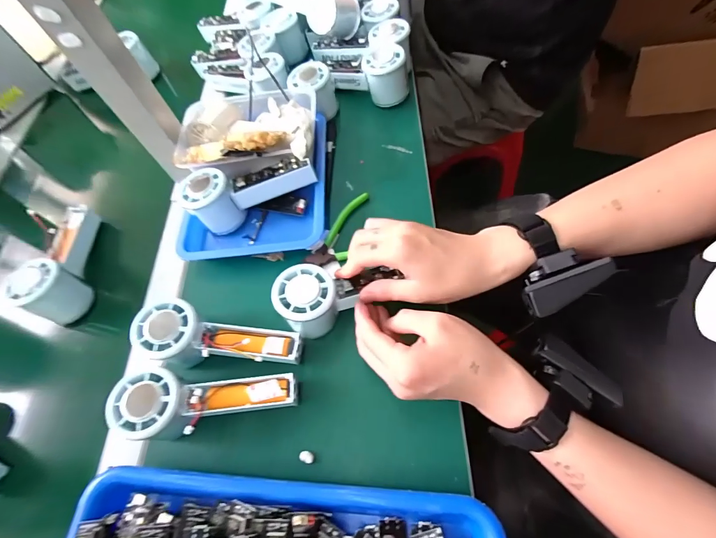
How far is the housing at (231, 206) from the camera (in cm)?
41.9
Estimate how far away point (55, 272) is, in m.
0.40
